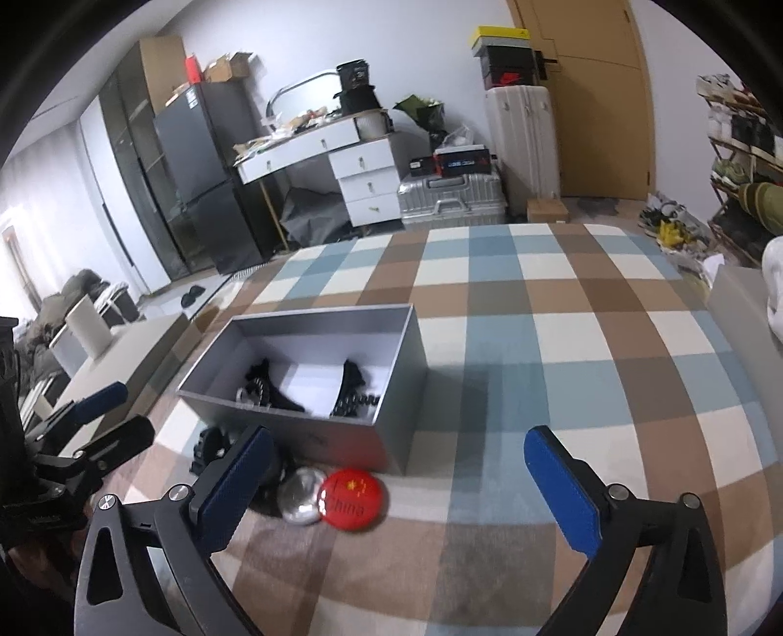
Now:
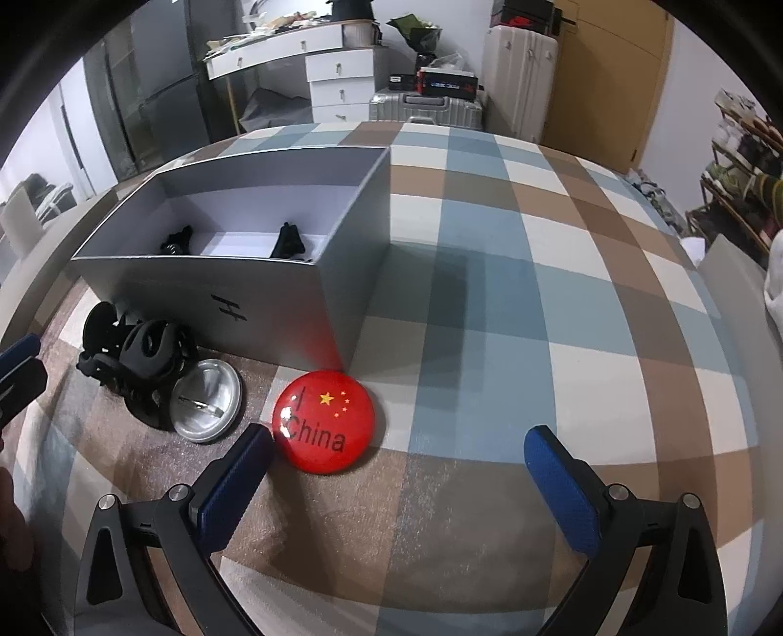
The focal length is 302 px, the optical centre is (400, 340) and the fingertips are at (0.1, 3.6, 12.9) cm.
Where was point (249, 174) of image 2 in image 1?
[310, 325]
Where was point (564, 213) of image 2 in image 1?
[571, 300]
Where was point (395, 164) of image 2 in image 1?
[426, 284]
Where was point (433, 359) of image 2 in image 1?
[464, 459]
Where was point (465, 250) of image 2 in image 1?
[486, 365]
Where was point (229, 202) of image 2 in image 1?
[297, 343]
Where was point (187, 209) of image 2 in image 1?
[262, 346]
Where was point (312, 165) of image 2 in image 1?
[359, 322]
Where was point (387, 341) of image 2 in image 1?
[431, 449]
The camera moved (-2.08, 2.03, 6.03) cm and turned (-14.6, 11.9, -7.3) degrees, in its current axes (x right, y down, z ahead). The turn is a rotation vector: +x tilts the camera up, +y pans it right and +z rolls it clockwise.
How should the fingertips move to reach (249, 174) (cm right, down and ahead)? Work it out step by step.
In image 1: (310, 325)
Lens distortion: too large to triangulate
Depth by eye ≈ 15.0 cm
Right of the camera ≈ -9.4 cm
Down from the camera ≈ -10.3 cm
From the fingertips = (right, down, depth) − fingertips = (-9.4, -10.3, 15.0) − (0.1, 3.6, 12.9) = (-9.5, -13.9, 2.1) cm
Between the fingers? no
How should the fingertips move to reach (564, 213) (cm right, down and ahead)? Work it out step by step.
In image 1: (571, 300)
Lens distortion: too large to triangulate
Depth by eye ≈ 22.0 cm
Right of the camera ≈ 14.3 cm
Down from the camera ≈ -11.1 cm
From the fingertips = (right, down, depth) − fingertips = (14.3, -11.1, 22.0) − (0.1, 3.6, 12.9) = (14.2, -14.7, 9.1) cm
Between the fingers? no
